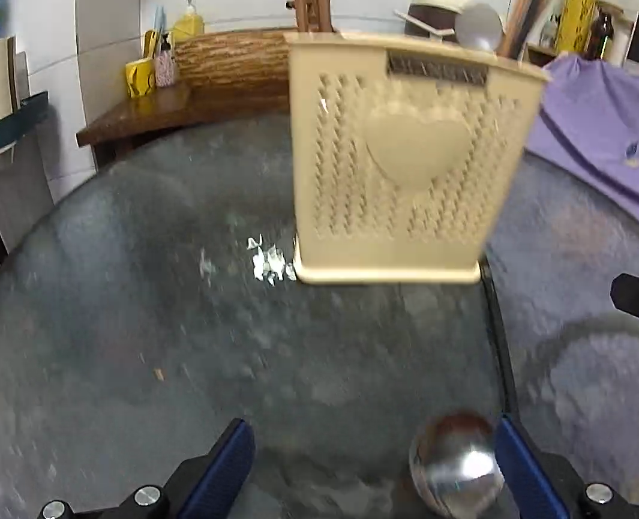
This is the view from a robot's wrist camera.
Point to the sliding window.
I don't see any sliding window in this image.
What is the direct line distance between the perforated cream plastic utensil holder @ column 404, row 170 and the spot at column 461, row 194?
40 millimetres
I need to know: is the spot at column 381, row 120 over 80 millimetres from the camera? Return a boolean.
true
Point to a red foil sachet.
This image doesn't seem to have a red foil sachet in it.
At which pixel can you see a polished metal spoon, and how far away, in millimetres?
column 460, row 472, 126 millimetres
